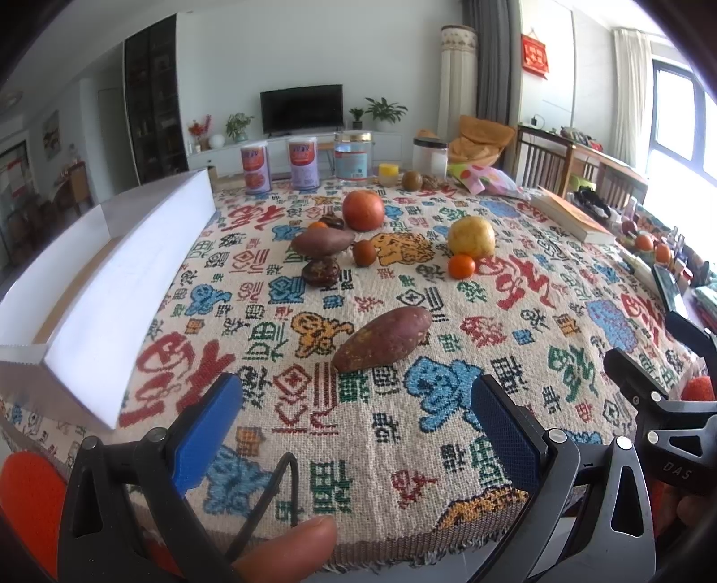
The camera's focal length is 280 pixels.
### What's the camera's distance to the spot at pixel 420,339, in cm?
approximately 21.9 centimetres

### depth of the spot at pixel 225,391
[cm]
approximately 9.2 centimetres

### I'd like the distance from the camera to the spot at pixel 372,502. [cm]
approximately 13.9 centimetres

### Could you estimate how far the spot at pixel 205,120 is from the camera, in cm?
approximately 231.2 centimetres

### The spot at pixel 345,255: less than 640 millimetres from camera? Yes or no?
yes

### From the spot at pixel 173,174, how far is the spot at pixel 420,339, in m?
approximately 3.556 metres

